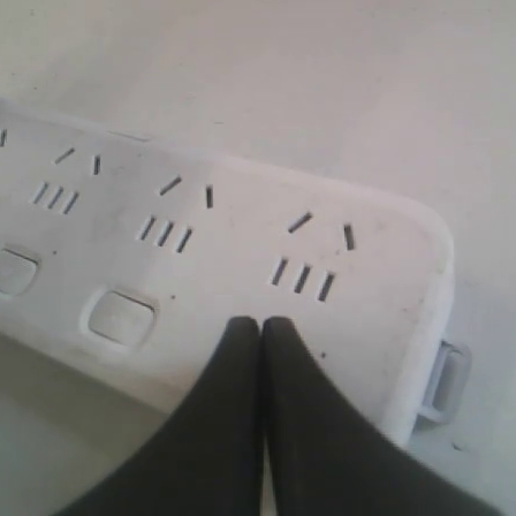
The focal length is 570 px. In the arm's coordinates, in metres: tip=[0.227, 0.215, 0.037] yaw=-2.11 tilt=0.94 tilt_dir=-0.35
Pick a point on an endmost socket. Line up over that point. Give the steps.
Endmost socket: at (315, 265)
Where the gripper would land: (276, 406)
Gap right in the image ~ 0.016 m
Gap up in the image ~ 0.021 m
Image right, in the arm's axes = (cos(yaw), sin(yaw)) = (cos(-2.11), sin(-2.11)) = (-0.513, -0.858)
Image up, in the arm's axes = (-sin(yaw), cos(yaw)) = (0.858, -0.513)
Move = gap right * image right + gap up * image up = 0.016 * (-0.513, -0.858) + 0.021 * (0.858, -0.513) = (0.010, -0.025) m
Goal = tip + move = (0.227, 0.215) + (0.010, -0.025) = (0.237, 0.190) m
Length of the move = sqrt(0.010**2 + (-0.025)**2) = 0.027 m
Already lined up (within 0.02 m)? 0.027 >= 0.02, so no
